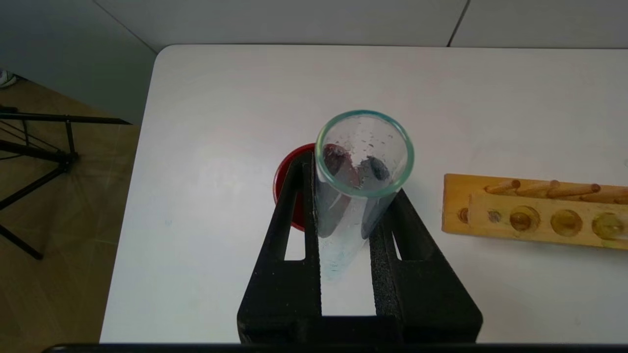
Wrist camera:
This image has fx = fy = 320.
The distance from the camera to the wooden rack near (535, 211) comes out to 10 inches.
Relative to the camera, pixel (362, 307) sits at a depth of 14 inches.
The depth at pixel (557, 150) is 14 inches.
